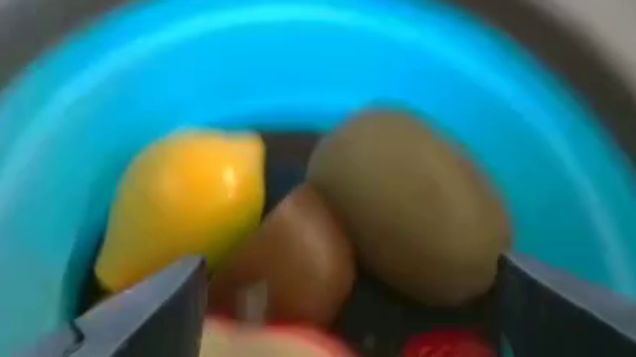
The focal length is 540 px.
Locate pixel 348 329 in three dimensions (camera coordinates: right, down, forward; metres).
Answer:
(0.009, 0.045, 0.158)

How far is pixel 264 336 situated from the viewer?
12.4cm

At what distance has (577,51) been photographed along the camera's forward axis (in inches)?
5.92

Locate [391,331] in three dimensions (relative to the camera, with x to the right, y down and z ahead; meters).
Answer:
(0.022, 0.046, 0.160)

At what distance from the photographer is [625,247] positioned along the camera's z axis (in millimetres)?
135

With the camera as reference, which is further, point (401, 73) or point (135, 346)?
point (401, 73)

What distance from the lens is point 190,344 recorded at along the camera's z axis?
0.092 m

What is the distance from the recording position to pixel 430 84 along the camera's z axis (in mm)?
174

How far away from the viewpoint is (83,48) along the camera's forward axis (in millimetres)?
144

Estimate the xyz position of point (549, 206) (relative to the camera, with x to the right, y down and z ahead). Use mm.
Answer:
(66, 8, 151)

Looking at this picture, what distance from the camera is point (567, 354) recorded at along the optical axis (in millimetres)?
82

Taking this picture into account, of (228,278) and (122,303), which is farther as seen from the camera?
(228,278)

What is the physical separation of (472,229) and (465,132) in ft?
0.108

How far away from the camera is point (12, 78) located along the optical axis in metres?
0.129

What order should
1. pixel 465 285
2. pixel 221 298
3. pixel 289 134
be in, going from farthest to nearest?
pixel 289 134 > pixel 465 285 > pixel 221 298

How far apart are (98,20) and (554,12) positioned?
0.422 feet

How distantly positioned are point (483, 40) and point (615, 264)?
0.075 meters

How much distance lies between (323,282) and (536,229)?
6.3 cm

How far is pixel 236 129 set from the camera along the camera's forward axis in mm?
183

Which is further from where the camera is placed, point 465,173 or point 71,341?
point 465,173

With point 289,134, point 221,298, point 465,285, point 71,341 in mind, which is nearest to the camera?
point 71,341

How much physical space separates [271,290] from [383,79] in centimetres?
8.2
